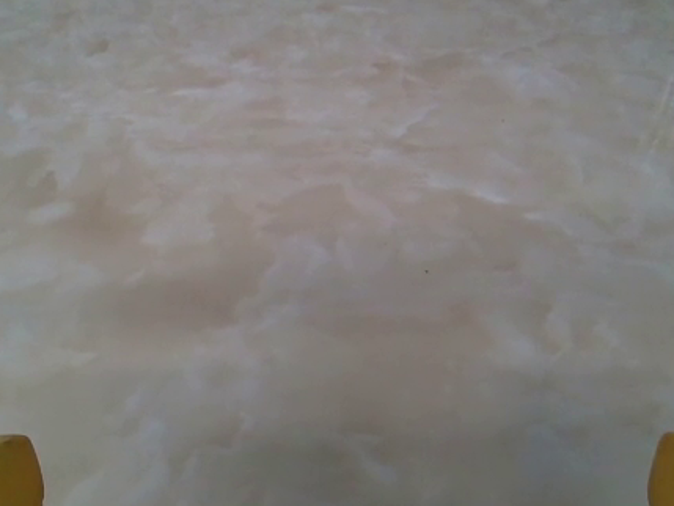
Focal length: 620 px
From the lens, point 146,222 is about 9.5 inches away.
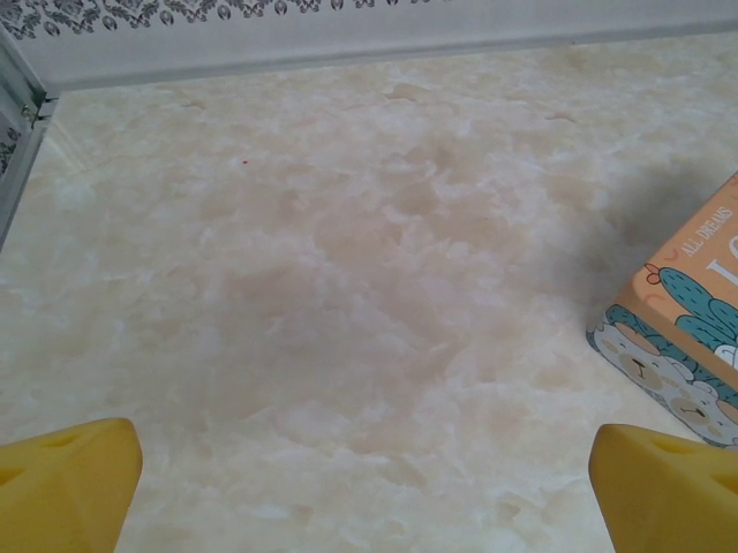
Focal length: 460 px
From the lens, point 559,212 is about 14.8 inches away.
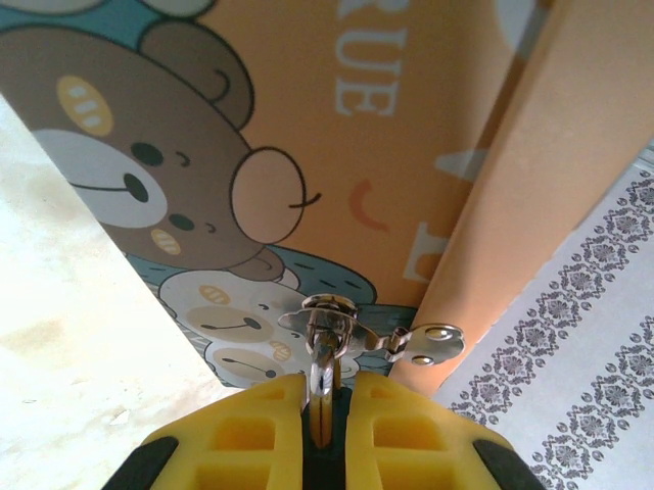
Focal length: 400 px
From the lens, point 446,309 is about 2.8 inches away.
